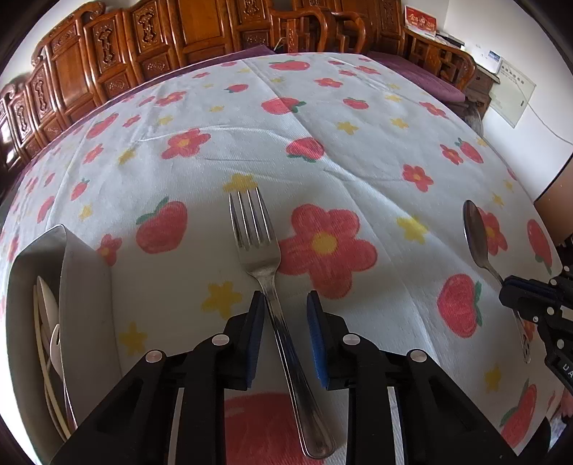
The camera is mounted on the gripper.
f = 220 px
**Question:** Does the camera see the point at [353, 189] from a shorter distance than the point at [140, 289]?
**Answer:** No.

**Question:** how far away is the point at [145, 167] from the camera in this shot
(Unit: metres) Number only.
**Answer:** 0.19

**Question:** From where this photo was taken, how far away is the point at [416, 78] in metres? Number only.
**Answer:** 0.59

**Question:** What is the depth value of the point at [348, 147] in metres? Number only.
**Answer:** 0.20

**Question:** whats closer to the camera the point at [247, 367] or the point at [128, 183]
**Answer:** point at [247, 367]

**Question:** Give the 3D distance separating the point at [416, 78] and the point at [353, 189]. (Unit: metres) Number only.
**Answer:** 0.83

